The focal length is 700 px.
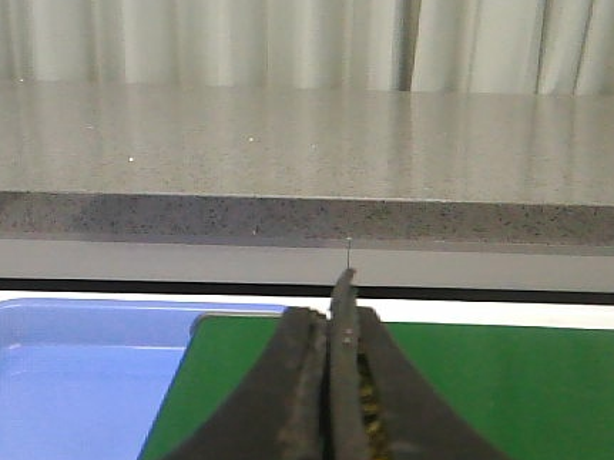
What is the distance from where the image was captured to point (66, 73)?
1.200m

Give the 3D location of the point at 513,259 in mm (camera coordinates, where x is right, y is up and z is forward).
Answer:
(187, -27, 628)

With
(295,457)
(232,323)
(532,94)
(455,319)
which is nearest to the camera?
(295,457)

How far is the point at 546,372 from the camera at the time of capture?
395mm

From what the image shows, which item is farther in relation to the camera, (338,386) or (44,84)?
(44,84)

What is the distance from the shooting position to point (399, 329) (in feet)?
1.431

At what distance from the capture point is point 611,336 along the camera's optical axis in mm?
430

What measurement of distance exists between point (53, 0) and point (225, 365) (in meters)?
0.930

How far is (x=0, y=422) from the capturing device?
46.0 centimetres

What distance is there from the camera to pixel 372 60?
3.870ft

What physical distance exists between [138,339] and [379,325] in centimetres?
46.4

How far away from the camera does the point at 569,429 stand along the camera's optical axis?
350 mm

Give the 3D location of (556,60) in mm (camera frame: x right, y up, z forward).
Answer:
(418, 284, 1148)

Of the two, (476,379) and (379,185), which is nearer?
(476,379)

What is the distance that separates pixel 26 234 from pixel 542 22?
2.901 feet

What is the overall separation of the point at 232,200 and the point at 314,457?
0.534 m

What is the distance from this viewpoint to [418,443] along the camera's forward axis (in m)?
0.075
